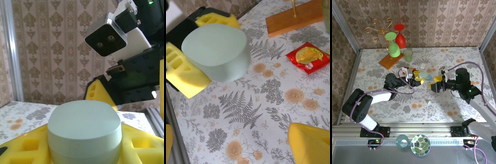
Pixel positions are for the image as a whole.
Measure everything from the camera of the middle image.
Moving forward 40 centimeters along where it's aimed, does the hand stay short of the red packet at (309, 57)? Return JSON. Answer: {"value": false}
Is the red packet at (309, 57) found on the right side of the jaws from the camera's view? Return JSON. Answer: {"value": true}
